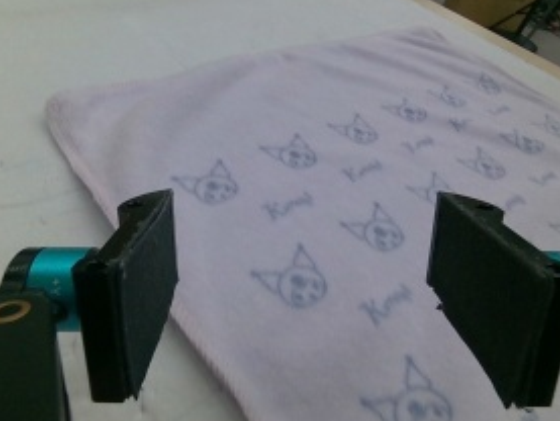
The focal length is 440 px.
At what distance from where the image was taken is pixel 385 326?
6.87 inches

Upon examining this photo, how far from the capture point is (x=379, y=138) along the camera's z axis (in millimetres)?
270

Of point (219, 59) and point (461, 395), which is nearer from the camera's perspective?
point (461, 395)

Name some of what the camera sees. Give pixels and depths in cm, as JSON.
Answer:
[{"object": "towel", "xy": [397, 160], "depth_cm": 25.7}]

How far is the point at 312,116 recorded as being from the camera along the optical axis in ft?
0.885

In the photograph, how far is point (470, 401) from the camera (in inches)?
6.35

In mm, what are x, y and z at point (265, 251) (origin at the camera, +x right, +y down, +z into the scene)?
(-6, 17, 186)

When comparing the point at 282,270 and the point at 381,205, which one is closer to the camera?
the point at 282,270

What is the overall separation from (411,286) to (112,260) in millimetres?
151

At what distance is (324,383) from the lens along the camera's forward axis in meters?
0.152

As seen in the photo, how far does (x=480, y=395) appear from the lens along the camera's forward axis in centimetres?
16.4

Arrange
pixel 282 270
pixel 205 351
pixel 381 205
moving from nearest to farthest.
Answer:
pixel 205 351
pixel 282 270
pixel 381 205

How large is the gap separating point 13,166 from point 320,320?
145mm

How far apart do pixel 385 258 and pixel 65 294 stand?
15.3 centimetres

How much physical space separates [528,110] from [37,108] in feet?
1.138

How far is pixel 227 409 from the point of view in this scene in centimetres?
13.8

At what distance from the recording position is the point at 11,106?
0.211 metres

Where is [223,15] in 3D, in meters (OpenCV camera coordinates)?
(-0.045, -0.156, 0.344)
